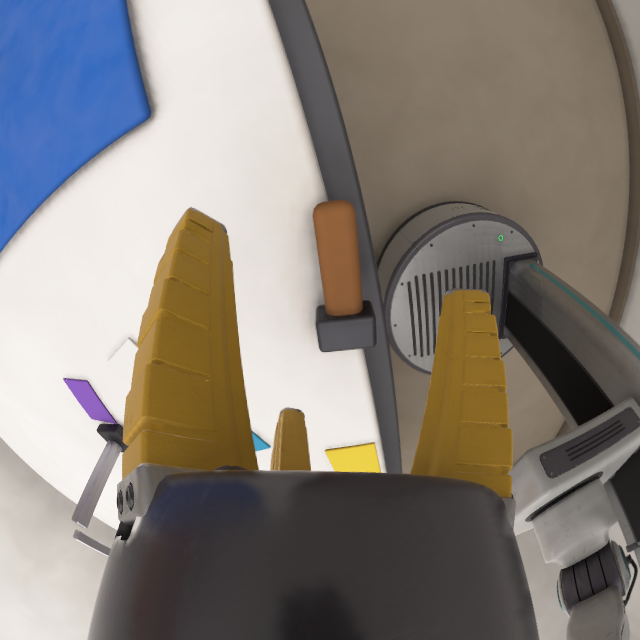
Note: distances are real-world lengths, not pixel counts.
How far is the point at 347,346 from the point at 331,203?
0.104m

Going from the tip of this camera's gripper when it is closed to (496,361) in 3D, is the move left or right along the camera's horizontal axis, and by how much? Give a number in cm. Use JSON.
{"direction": "right", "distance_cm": 5.5}

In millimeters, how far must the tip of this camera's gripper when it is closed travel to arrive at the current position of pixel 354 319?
69

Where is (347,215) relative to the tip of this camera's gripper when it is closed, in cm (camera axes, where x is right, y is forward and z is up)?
(1.7, 3.1, 6.8)

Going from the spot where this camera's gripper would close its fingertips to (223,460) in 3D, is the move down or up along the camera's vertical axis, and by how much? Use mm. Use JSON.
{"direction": "down", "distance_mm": 22}

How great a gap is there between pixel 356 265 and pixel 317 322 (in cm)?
4.9

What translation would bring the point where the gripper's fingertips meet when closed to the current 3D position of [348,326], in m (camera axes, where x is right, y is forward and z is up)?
(0.020, 0.067, -0.001)

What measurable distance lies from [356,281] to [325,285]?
0.071 ft

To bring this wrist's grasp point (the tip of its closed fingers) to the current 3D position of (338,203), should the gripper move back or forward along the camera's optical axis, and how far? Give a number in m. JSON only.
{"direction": "forward", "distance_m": 0.031}

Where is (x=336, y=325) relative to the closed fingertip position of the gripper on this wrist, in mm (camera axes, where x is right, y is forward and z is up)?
(11, 67, 0)

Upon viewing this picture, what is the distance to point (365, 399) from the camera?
28.4 cm

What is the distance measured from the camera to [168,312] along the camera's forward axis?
2.25 inches

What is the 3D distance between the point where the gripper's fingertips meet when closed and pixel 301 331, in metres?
0.105

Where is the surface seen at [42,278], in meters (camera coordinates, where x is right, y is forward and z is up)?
(-0.316, 0.209, 0.047)

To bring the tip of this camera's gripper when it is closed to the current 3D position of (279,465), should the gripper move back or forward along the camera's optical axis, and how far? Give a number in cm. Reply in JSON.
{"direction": "back", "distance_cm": 2.7}

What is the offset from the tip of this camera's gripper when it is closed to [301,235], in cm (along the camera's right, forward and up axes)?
(-1.4, 6.0, 6.4)

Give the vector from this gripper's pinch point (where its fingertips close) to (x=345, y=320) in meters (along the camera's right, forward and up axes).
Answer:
(0.018, 0.065, 0.003)

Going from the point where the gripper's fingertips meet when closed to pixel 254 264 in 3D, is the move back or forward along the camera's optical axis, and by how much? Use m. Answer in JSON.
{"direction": "forward", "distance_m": 0.072}

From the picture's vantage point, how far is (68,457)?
18.45 inches

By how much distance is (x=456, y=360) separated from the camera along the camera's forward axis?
83 millimetres
